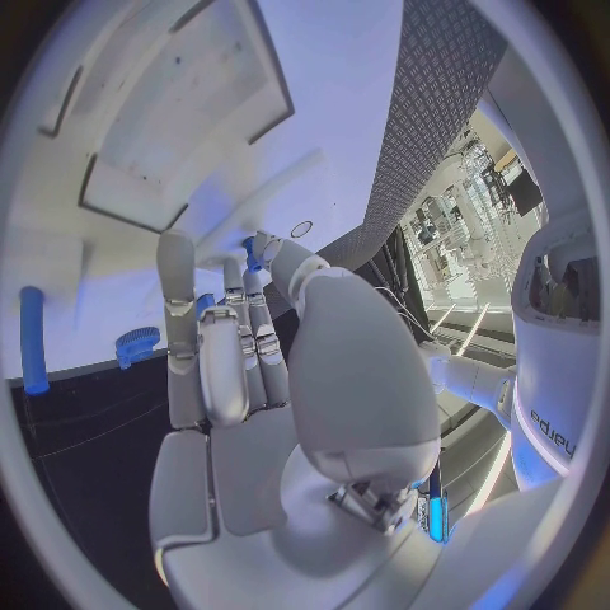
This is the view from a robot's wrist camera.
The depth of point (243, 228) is 11.5 cm.
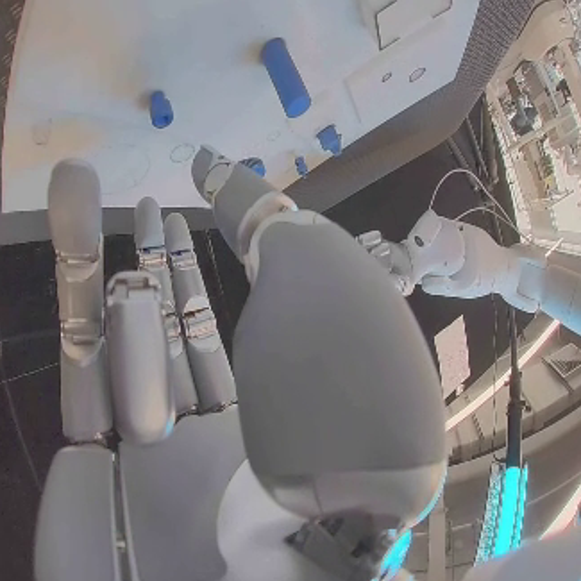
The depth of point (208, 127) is 17.4 cm.
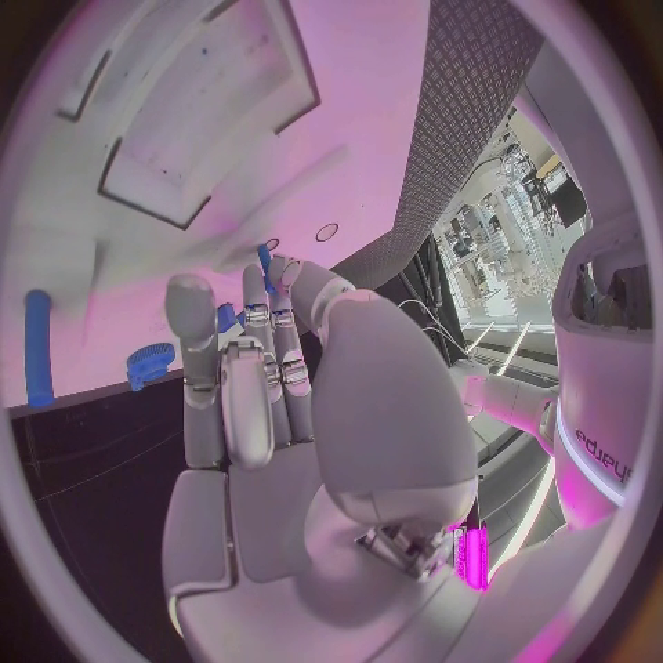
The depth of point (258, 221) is 10.6 cm.
